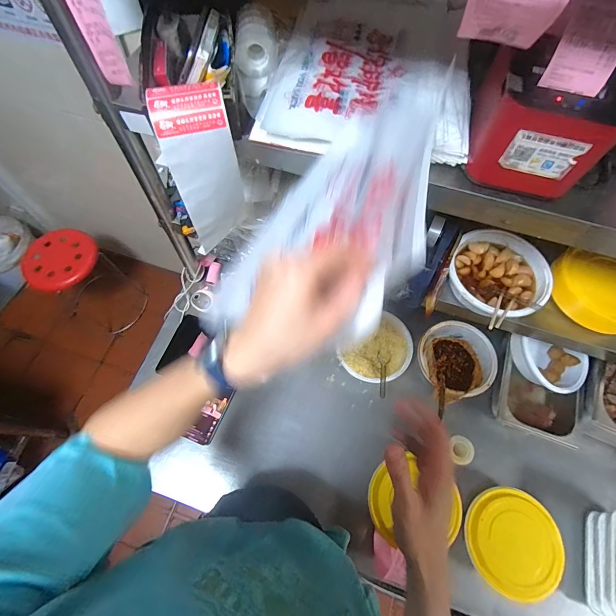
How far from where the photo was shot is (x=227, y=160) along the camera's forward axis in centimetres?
43.0

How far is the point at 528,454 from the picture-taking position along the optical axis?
0.748m

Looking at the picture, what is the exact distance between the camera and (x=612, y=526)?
2.077 feet

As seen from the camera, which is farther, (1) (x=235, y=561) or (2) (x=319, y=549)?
(2) (x=319, y=549)

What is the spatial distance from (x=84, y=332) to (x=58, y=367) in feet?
0.653

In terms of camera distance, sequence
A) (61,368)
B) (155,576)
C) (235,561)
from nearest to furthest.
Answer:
(155,576) < (235,561) < (61,368)

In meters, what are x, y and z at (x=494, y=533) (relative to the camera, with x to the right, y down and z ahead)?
(0.344, 0.416, 0.637)

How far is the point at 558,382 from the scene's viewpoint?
0.726 m

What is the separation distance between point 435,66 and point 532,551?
81.8cm

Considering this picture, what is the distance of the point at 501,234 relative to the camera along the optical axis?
25.21 inches

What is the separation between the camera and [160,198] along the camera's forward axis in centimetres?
65.4

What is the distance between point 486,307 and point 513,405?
1.100ft

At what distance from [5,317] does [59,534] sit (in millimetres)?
1810

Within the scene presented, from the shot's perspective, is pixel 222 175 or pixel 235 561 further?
pixel 222 175

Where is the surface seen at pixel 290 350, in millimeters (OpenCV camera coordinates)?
(-14, 34, 282)

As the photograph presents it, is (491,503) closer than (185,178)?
No

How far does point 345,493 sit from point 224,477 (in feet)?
0.850

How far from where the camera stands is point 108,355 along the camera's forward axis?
1.712 meters

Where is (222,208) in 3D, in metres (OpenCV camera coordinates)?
(-0.121, -0.141, 0.488)

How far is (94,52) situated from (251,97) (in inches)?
7.33

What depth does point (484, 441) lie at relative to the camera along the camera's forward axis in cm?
76.8

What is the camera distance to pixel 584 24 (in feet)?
1.013

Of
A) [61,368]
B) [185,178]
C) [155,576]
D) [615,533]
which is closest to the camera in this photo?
[155,576]
